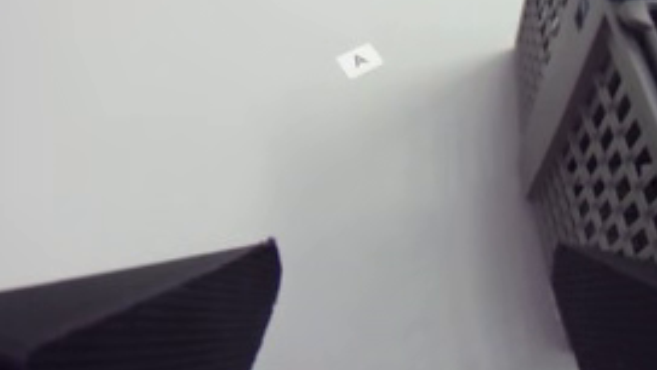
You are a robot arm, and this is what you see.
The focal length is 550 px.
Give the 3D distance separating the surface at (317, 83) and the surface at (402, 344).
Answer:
approx. 12.0 centimetres
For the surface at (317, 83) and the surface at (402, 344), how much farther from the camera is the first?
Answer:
approx. 5.1 centimetres
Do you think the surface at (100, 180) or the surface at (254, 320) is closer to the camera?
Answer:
the surface at (254, 320)
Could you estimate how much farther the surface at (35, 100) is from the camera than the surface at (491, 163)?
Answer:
approx. 4.8 centimetres
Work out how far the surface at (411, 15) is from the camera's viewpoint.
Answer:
approx. 25.5 centimetres
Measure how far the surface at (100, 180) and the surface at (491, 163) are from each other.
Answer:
approx. 17.5 centimetres
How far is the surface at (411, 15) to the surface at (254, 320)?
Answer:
approx. 19.0 centimetres
